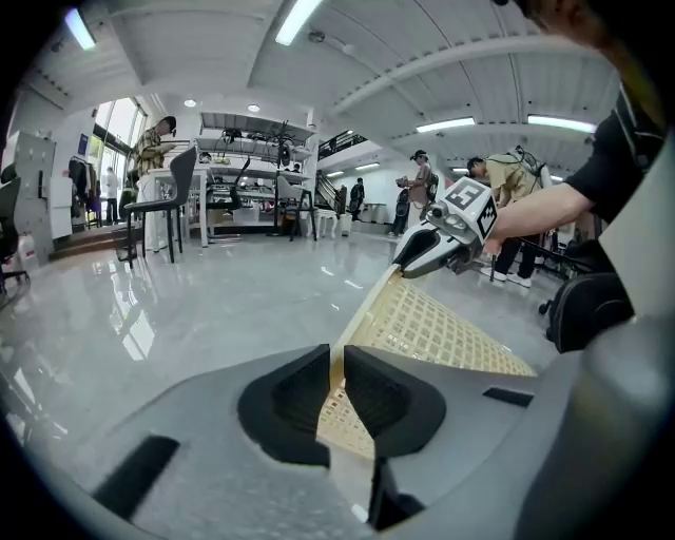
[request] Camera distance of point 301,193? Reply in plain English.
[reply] Point 301,193 is at a depth of 1.78 m.
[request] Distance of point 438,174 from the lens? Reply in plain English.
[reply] By my estimate, point 438,174 is 4.23 m from the camera.
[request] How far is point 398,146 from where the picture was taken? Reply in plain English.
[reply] Point 398,146 has a depth from the camera of 3.93 m.
